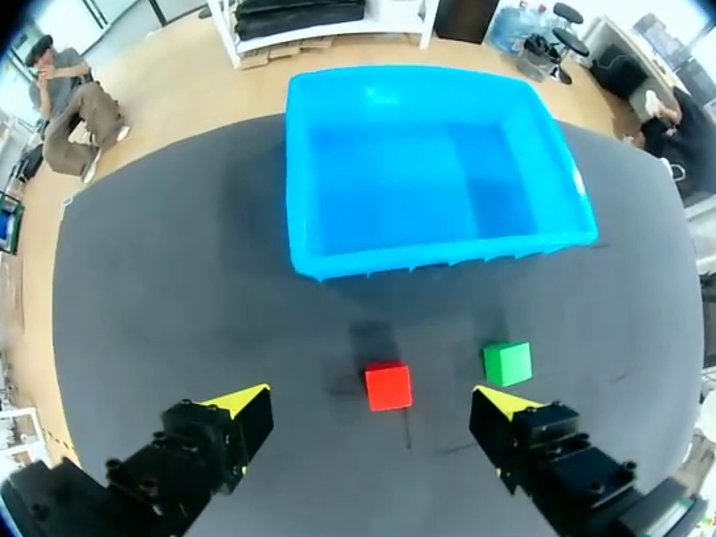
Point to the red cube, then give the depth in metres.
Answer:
(390, 386), 0.175 metres

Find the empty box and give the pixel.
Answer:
(317, 249)

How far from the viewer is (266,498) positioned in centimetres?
17.5

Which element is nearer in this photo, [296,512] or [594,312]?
[296,512]

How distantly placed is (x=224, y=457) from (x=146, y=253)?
0.248 meters

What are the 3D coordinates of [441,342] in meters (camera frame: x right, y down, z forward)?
(0.067, 0.059, 0.209)

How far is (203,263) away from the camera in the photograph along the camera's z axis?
221mm

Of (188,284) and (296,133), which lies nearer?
(296,133)

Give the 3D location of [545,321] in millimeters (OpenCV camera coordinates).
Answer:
(174, 47, 212)

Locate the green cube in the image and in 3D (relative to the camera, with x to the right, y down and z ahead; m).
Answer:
(508, 362), at (0.113, 0.069, 0.177)

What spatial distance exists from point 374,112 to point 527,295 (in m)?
0.219

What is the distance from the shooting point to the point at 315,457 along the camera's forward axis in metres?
0.187

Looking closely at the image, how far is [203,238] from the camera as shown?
0.228 metres

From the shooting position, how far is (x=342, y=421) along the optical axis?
0.195 meters

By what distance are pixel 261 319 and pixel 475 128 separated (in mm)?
281

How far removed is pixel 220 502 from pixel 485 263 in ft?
1.113

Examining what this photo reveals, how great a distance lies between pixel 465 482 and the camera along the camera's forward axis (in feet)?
0.593

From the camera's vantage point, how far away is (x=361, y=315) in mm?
214

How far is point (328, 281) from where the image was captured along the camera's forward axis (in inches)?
8.65
